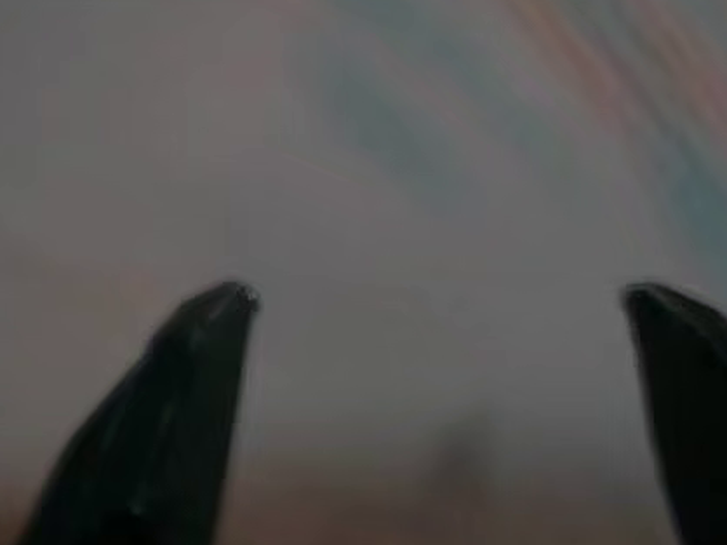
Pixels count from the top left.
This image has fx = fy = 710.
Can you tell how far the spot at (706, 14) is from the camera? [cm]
24.0

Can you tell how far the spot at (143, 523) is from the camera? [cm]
7.0

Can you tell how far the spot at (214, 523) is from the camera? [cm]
9.1

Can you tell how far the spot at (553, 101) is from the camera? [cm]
22.4

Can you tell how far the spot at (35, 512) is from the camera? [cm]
7.2

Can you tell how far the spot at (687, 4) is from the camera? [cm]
23.8

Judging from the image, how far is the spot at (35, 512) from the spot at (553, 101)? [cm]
19.5

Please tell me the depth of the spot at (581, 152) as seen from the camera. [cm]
22.4

